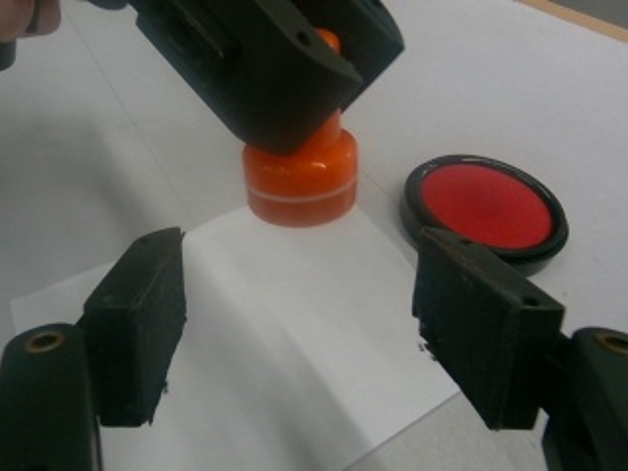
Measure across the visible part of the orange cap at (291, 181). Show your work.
Actual size ≈ 2.4 cm
Endpoints: (248, 198), (356, 157)
Size in pixels = √((356 - 248)² + (198 - 157)²) = 116 px
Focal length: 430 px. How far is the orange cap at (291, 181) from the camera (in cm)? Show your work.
Distance from the camera = focal length · actual size / size in pixels = 430 · 2.4 / 116 = 8.9 cm
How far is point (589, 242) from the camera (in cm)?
19.0
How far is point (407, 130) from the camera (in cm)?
24.8
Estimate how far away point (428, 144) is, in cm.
23.8
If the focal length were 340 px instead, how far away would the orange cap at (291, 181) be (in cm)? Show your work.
Distance from the camera = focal length · actual size / size in pixels = 340 · 2.4 / 116 = 7.0 cm
